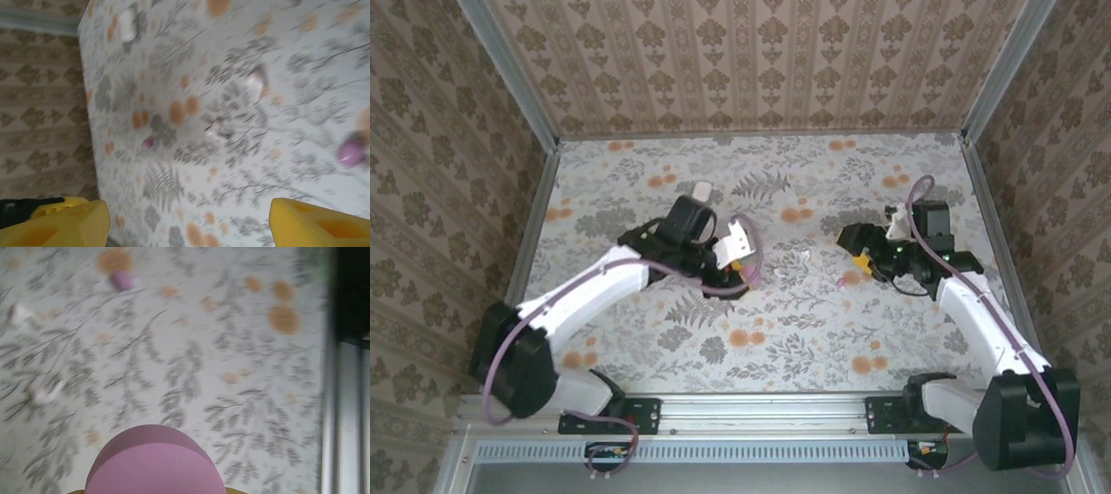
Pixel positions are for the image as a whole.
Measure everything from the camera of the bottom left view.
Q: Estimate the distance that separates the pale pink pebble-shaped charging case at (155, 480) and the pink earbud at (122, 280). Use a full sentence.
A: Measured in 3D, the distance from the pale pink pebble-shaped charging case at (155, 480) to the pink earbud at (122, 280) is 26.4 centimeters.
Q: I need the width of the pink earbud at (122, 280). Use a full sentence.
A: The estimated width of the pink earbud at (122, 280) is 1.9 centimeters.
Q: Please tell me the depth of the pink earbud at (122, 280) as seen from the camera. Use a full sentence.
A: The camera sees the pink earbud at (122, 280) at a depth of 28.8 centimeters.
